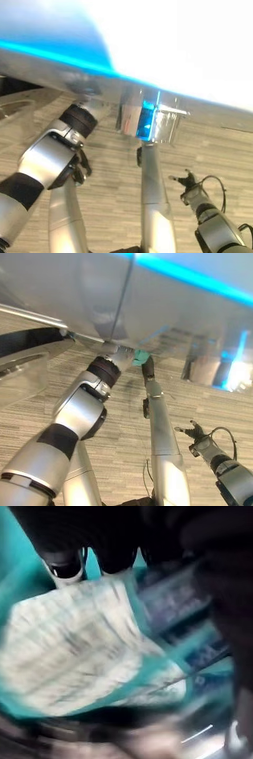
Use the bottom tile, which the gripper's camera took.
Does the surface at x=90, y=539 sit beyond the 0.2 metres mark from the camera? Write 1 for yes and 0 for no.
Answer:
0
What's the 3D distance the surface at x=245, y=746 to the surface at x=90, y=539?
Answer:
~9.2 centimetres
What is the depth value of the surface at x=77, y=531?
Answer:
~8.1 centimetres
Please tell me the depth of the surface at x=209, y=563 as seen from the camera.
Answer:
~6.3 centimetres
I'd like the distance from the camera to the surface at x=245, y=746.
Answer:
~8.9 centimetres
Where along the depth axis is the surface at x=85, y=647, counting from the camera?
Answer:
~12.8 centimetres
